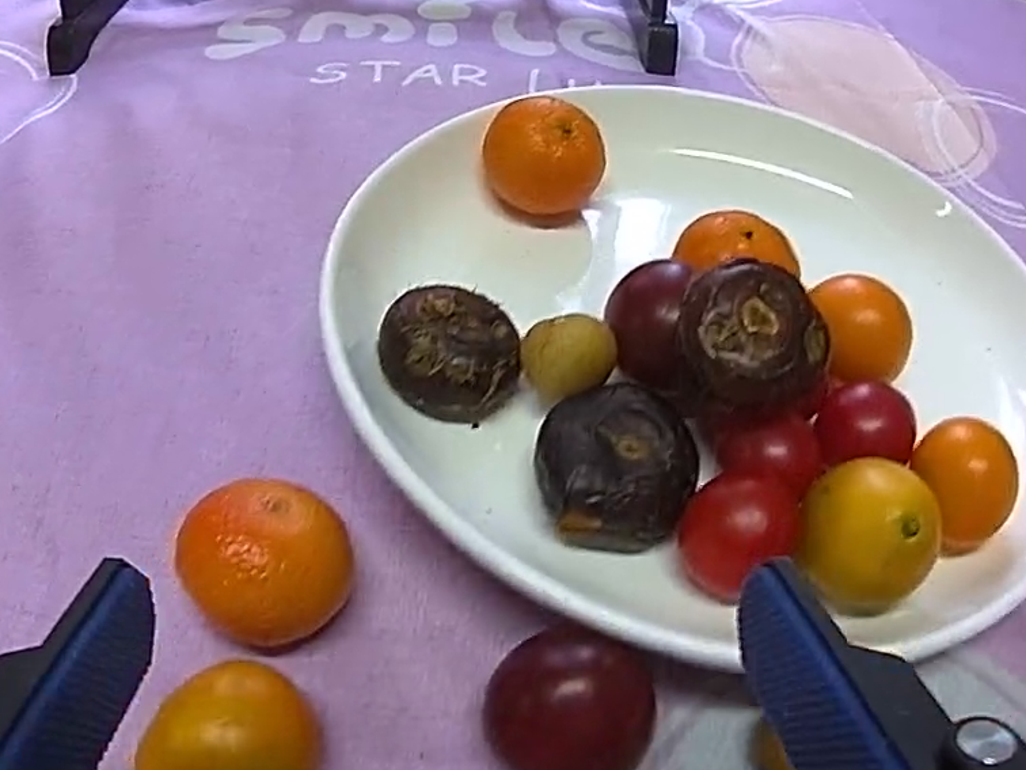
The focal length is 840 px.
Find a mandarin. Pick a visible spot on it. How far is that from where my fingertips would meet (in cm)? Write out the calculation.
Where the fingertips would meet: at (441, 569), depth ~ 13.1 cm
Mandarin: at (263, 561), depth ~ 18.3 cm
Ahead = object depth - fingertip depth = 18.3 - 13.1 = 5.2 cm
Right of the fingertips ~ -4.1 cm
Down from the fingertips ~ 1.3 cm
Distance = sqrt(ahead**2 + right**2 + down**2) = sqrt(5.2**2 + (-4.1)**2 + 1.3**2) = 6.7 cm
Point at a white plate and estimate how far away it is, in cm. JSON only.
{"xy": [931, 250], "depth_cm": 29.1}
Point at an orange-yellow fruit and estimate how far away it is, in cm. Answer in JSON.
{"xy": [227, 744], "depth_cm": 15.0}
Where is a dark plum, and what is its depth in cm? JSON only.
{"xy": [569, 710], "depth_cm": 15.6}
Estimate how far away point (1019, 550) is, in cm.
18.5
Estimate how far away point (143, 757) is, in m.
0.15
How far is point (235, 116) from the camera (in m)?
0.36
